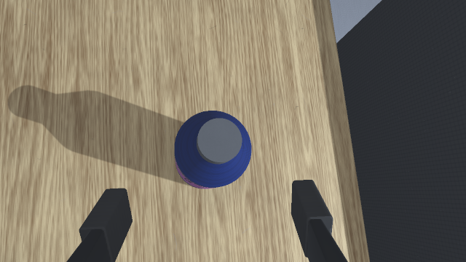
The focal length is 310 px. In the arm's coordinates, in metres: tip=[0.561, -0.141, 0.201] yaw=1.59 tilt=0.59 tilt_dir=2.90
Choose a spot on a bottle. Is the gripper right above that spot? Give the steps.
Bottle: at (212, 148)
Going straight down, the gripper lands at: (193, 196)
Error right in the image ≈ 0.009 m
Error up in the image ≈ 0.033 m
Image right, in the arm's axes = (cos(yaw), sin(yaw)) = (cos(1.59), sin(1.59)) = (-0.019, 1.000)
Image up, in the arm's axes = (-sin(yaw), cos(yaw)) = (-1.000, -0.019)
Move = error right * image right + error up * image up = 0.009 * (-0.019, 1.000) + 0.033 * (-1.000, -0.019) = (-0.033, 0.008) m
Target = tip + move = (0.561, -0.141) + (-0.033, 0.008) = (0.528, -0.133) m
Length of the move = sqrt((-0.033)^2 + 0.008^2) = 0.034 m
Lined up (within 0.02 m)? 0.034 >= 0.02, so no
